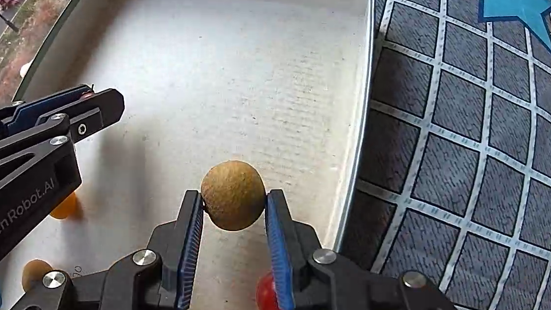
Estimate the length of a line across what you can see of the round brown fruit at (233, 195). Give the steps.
Physical span ≈ 2.8 cm
Opposite edges: (225, 161), (242, 229)
Span in the image = √((242 − 225)² + (229 − 161)²) = 70 px
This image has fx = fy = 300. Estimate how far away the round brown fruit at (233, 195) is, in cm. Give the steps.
Distance = focal length × physical span / span in the image = 300 × 2.8 / 70 = 12.0 cm
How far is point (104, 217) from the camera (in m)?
0.154
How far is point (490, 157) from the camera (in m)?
0.119
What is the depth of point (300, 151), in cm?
14.7
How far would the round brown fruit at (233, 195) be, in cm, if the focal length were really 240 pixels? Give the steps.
Distance = focal length × physical span / span in the image = 240 × 2.8 / 70 = 9.6 cm
